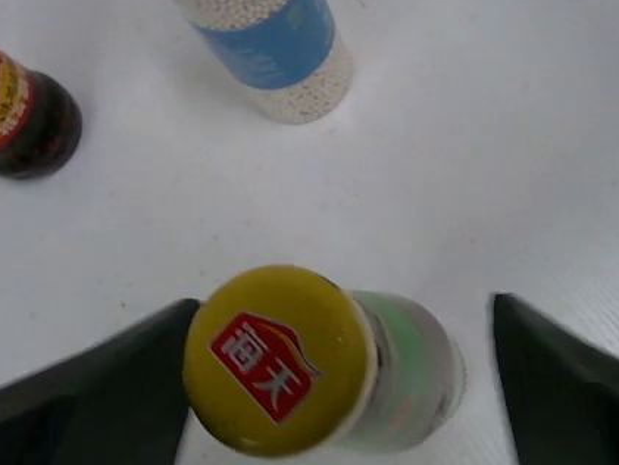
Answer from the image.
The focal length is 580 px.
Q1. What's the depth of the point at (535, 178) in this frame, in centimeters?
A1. 27.6 centimeters.

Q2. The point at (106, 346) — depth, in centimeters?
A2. 11.2 centimeters.

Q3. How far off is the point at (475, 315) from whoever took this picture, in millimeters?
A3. 269 millimeters.

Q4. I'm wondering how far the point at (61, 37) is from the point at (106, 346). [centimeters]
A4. 33.8 centimeters.

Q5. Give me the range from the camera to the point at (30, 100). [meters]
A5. 0.325 meters.

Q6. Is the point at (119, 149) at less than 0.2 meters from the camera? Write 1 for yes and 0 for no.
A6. 0

